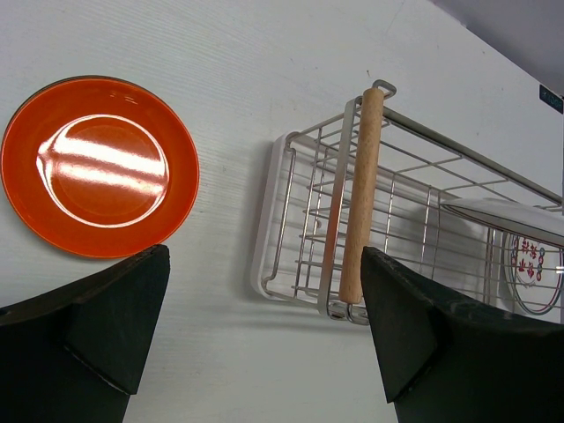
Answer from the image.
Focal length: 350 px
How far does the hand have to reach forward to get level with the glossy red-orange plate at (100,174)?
13.7 centimeters
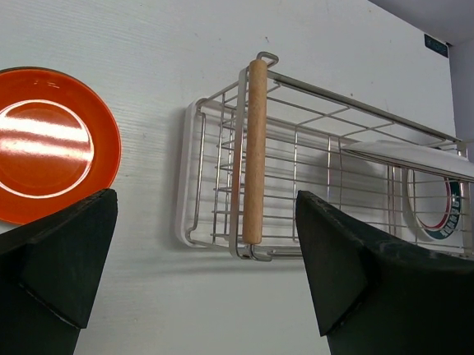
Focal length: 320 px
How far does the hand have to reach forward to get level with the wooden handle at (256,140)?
8.7 centimeters
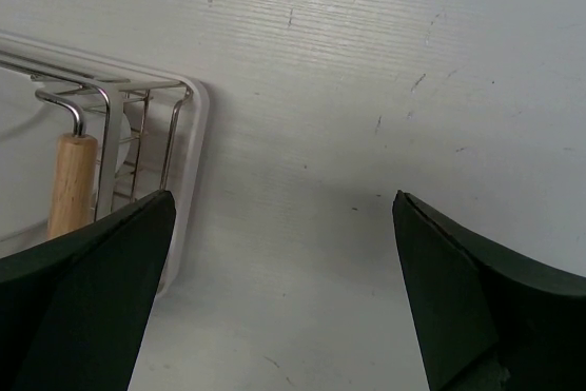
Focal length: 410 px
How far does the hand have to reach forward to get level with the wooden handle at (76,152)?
1.7 centimeters
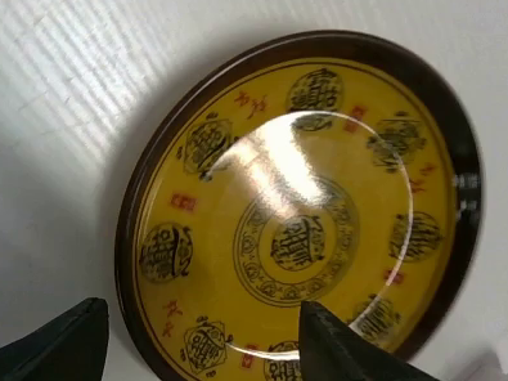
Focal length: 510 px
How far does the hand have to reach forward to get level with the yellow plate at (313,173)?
6.3 centimeters
